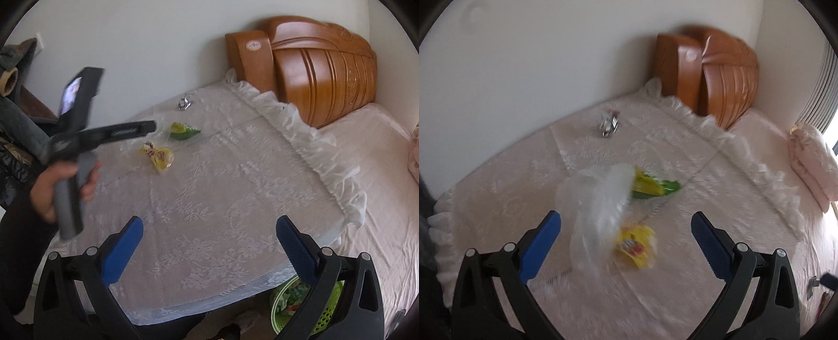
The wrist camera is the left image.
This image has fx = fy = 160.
The width of the green-yellow snack bag near (183,132) is 0.037 m.
As for the wooden headboard near (319,68) and the green-yellow snack bag near (183,132), the farther away is the wooden headboard.
The depth of the yellow wrapper near (158,156) is 0.313 m.
